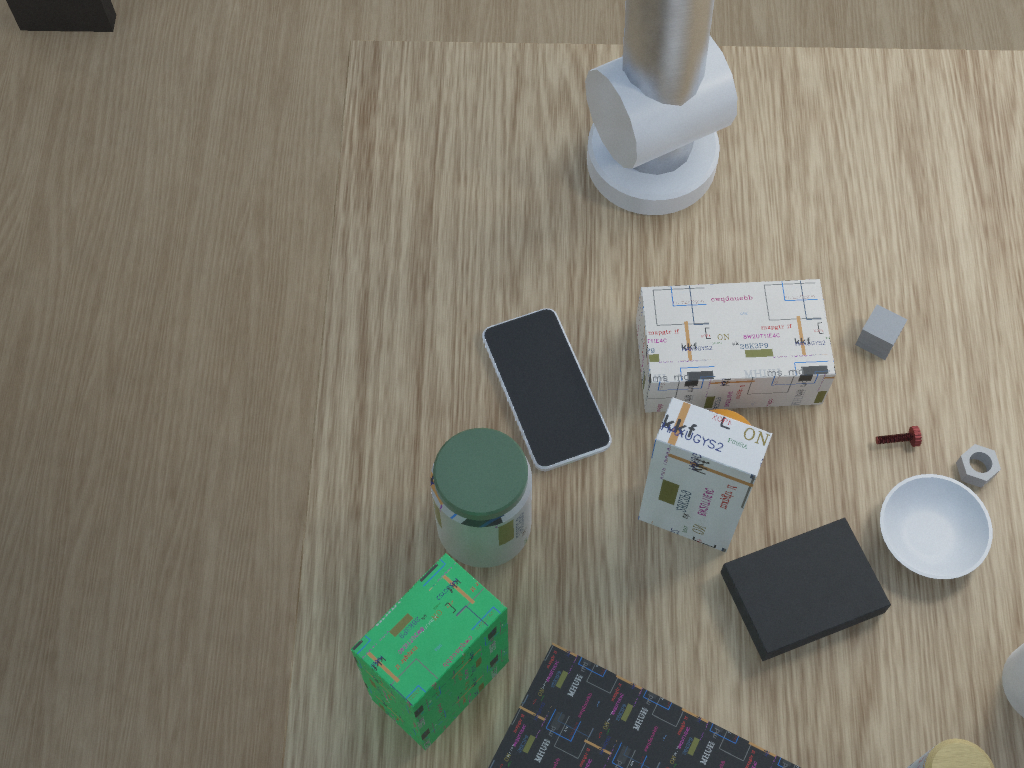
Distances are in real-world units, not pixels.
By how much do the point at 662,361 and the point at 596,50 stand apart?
16.41 inches

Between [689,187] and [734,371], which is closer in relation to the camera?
[734,371]

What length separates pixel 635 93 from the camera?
1290mm

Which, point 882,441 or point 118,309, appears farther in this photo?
point 118,309

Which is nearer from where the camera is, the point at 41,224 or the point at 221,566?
the point at 221,566

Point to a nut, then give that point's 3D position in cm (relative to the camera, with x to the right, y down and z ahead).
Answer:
(983,457), at (43.4, 6.8, 128.8)

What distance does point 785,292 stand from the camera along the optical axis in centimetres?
130.1

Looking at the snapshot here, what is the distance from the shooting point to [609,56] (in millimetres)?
1504

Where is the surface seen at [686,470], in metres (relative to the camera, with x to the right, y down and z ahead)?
(0.142, 0.070, 1.137)

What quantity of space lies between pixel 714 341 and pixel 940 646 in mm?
333

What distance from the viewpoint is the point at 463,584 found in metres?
1.080

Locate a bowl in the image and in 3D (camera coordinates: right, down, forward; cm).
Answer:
[936,526], at (38.4, 12.9, 126.4)

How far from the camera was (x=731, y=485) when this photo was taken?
1128 millimetres

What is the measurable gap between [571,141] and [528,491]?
17.77 inches

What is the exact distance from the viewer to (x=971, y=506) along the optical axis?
1.258 meters

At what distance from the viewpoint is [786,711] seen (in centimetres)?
119.6

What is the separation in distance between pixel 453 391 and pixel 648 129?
0.306m

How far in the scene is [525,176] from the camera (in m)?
1.437

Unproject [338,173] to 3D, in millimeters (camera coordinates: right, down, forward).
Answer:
(-179, -217, 1441)
